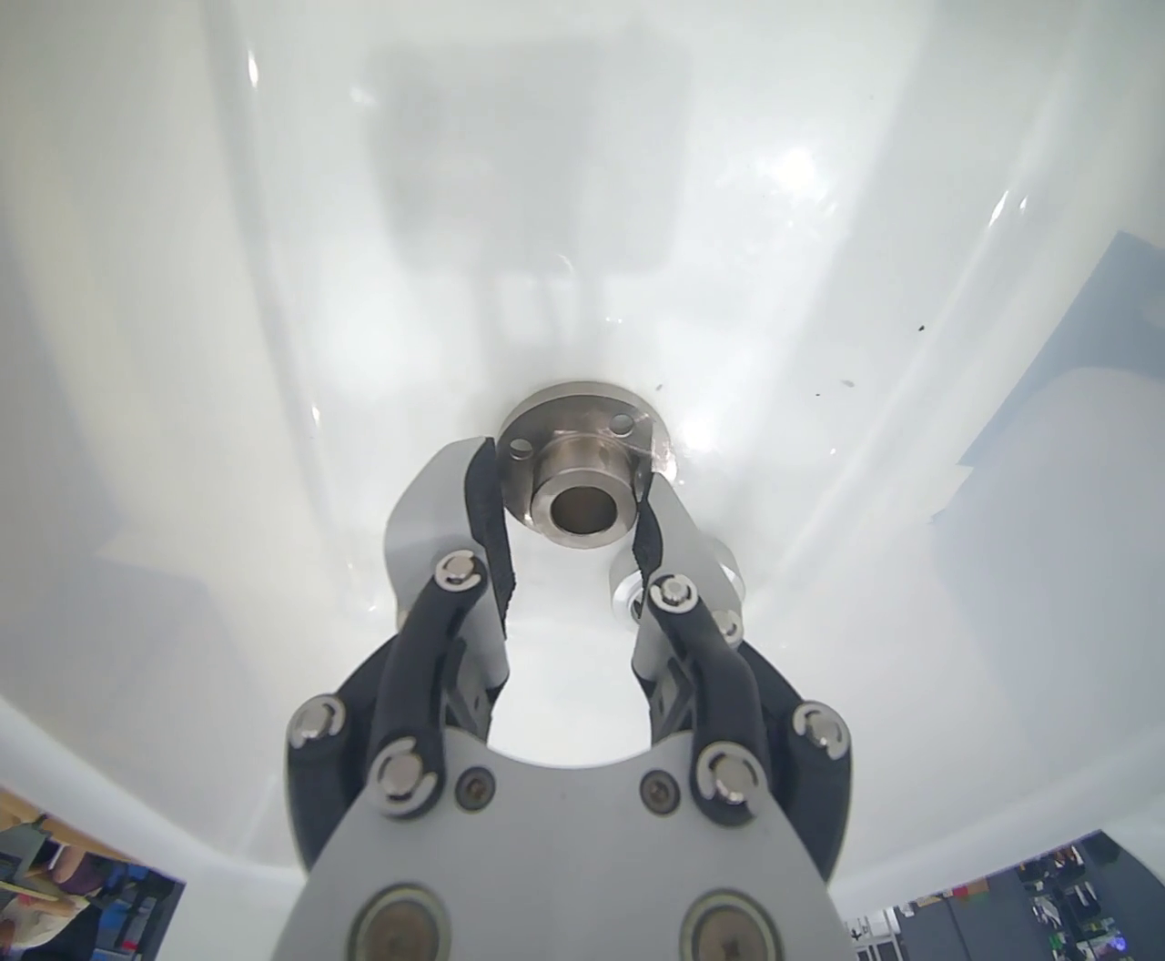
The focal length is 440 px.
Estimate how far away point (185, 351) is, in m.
0.120
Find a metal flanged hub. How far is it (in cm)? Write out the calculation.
Pixel: (582, 492)
Endpoints: (528, 526), (630, 393)
Size in pixels = sqrt((630 - 528)^2 + (526 - 393)^2) = 168 px
Actual size: about 4.8 cm
Distance = focal length * actual size / size in pixels = 440 * 4.8 / 168 = 12.6 cm
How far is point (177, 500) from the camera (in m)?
0.155
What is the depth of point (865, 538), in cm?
15.9
